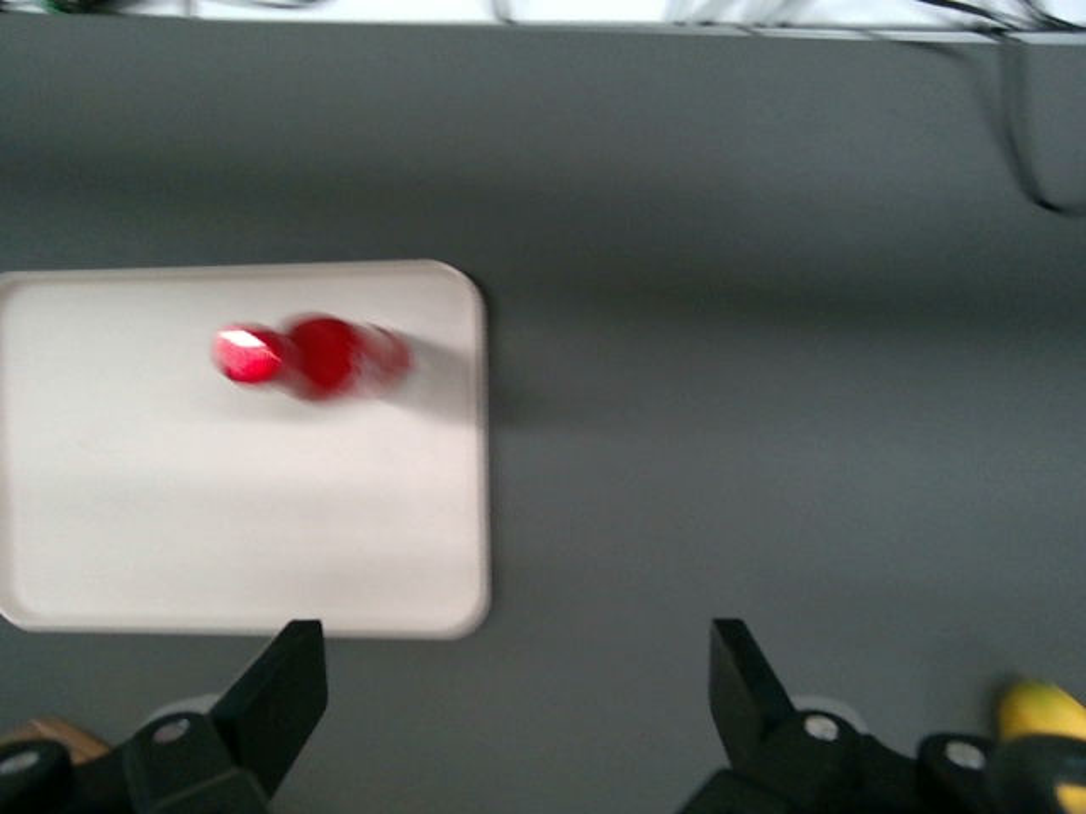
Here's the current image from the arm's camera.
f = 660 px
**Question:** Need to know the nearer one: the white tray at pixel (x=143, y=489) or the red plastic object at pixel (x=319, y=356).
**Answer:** red plastic object

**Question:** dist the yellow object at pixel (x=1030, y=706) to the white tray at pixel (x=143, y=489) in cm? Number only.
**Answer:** 64.1

